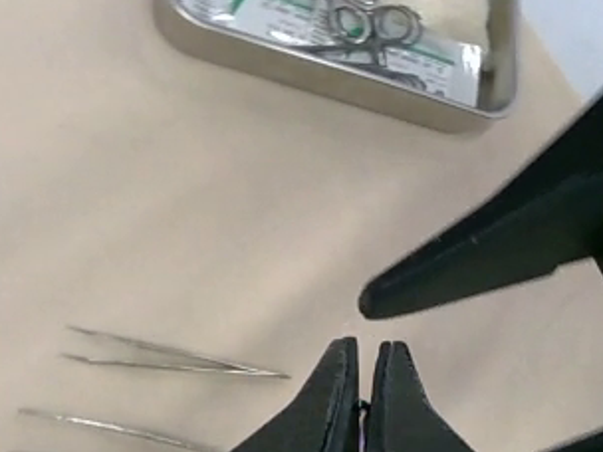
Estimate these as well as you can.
Question: Depth to pixel [338, 445], please. Roughly is fine. Write numbers in words.
Answer: nine centimetres

Question: Pixel [276, 435] further away than pixel [4, 104]?
Answer: nope

Question: Let me check the distance from pixel [244, 22] to pixel [338, 445]. Roughly is fine. Write numbers in words.
Answer: forty-two centimetres

